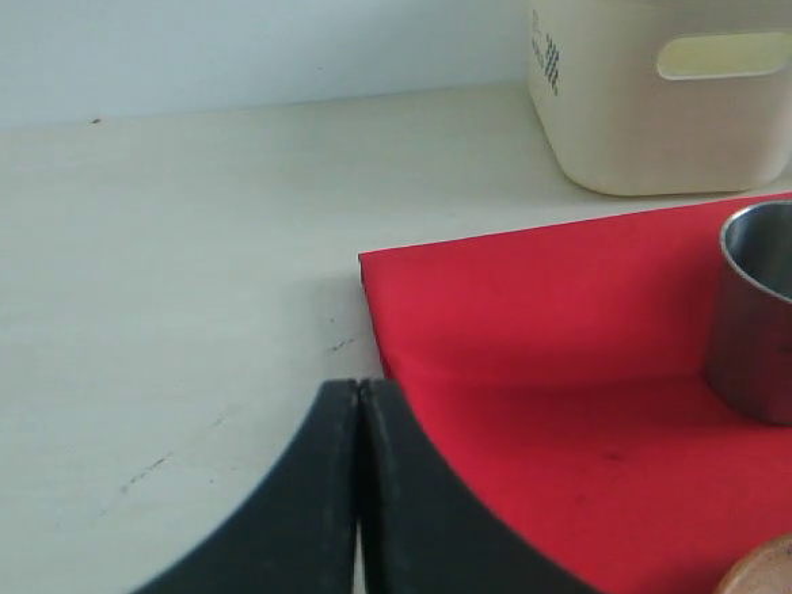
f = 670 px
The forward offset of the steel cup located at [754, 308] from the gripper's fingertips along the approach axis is 15.4 cm.
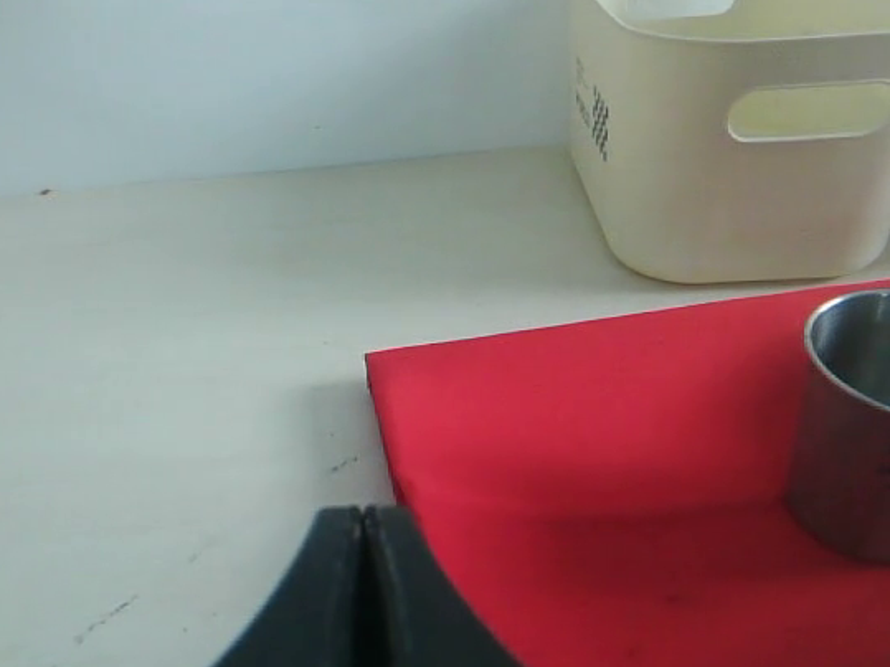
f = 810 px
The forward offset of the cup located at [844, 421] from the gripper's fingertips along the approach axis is 14.8 cm.
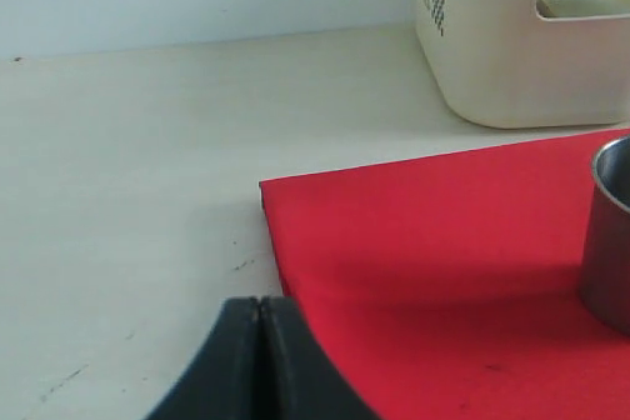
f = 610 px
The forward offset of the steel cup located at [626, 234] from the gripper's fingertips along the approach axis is 14.6 cm.
